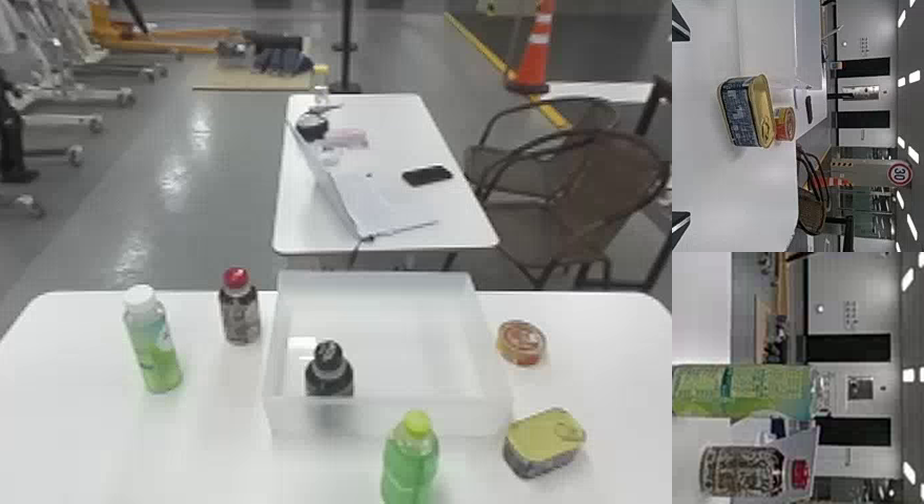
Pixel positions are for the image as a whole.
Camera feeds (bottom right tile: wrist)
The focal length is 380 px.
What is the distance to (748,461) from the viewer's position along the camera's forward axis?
0.478 m

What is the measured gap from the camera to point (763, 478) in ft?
1.546

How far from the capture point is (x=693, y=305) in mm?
462

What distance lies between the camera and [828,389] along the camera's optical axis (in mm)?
381

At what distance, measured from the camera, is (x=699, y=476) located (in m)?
0.477

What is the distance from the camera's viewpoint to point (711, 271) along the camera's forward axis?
0.528 m

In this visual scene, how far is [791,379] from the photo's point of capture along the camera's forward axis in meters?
0.372

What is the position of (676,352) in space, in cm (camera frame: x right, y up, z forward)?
(-13.3, 2.8, 41.0)

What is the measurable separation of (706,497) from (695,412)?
17.5 cm

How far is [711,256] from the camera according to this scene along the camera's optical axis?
527 mm

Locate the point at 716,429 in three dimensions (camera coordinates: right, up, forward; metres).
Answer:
(-0.118, -0.075, 0.549)
